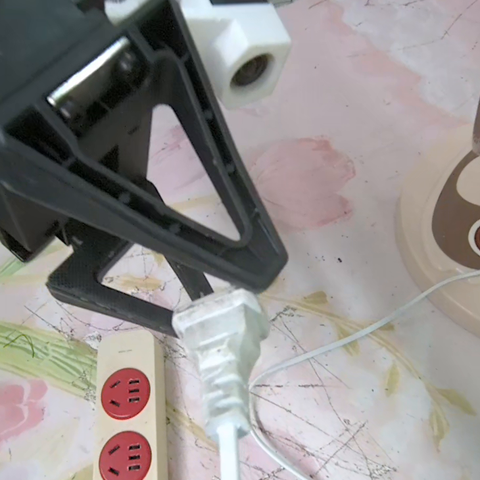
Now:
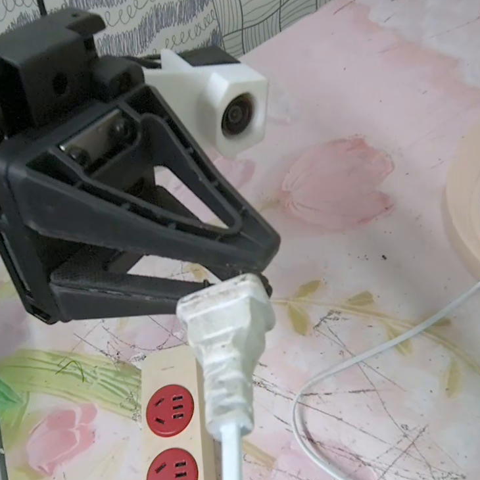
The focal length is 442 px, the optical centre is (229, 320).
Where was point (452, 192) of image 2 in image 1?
[405, 206]
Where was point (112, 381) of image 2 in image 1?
[65, 359]
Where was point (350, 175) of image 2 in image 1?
[314, 175]
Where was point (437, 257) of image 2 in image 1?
[387, 265]
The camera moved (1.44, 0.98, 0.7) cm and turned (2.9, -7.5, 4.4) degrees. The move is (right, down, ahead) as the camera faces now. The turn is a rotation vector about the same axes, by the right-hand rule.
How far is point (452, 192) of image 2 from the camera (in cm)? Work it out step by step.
Same point in image 1: (405, 206)
Lens distortion: small, but non-square pixels can throw off triangulation
Estimated depth ≈ 35.7 cm
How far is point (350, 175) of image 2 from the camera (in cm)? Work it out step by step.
Same point in image 1: (314, 175)
Lens distortion: small, but non-square pixels can throw off triangulation
Estimated depth ≈ 41.9 cm
